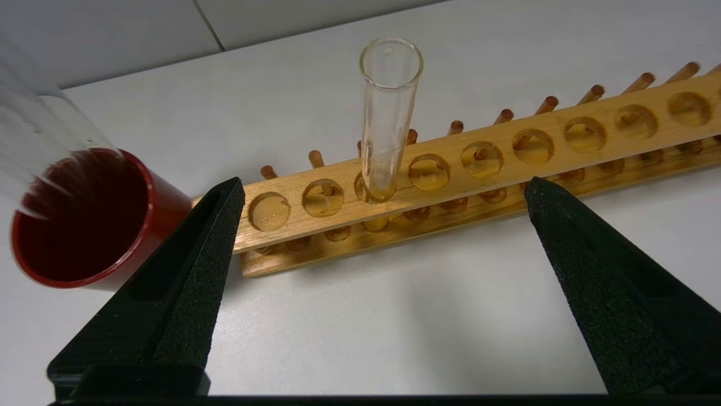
Say the depth of the dark red cup near x=84, y=225. Reply in plain English.

I'd say 234 mm.

Compute the norm of the vector from the wooden rack near x=563, y=149 to the dark red cup near x=84, y=225. Reply in plain English.

About 297 mm.

How far apart, point to point, are point x=561, y=169 and point x=57, y=349? Reply in plain English.

369 mm

Of point x=615, y=297 and point x=410, y=214, which has the smaller depth? Reply in plain English.

Point x=615, y=297.

depth from camera for the wooden rack near x=563, y=149
Reply in plain English.

Approximately 200 mm.

Find the distance between point x=615, y=297 and point x=522, y=25. Reply in plain English.

Looks like 334 mm.

Tell me the distance from the camera to point x=57, y=349. Reply in plain English.

It's 271 mm away.

Am I right that point x=250, y=135 is closer to the camera than point x=561, y=169, or not? Answer yes or no.

No

